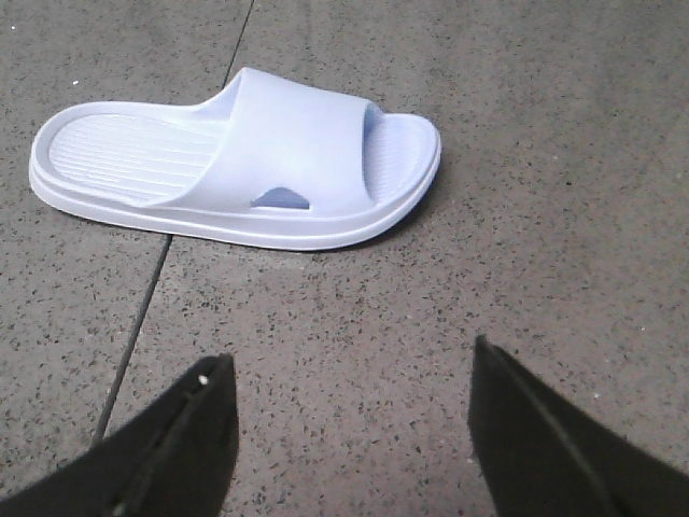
To line the hand up with the slipper at pixel (281, 164), how far left or right, and how far up or down? Round it. Write numbers in words.
Left: four centimetres, then up: one centimetre
Would the gripper still be short of the slipper at pixel (281, 164) after advancing 30 centimetres in the direction it points?
No
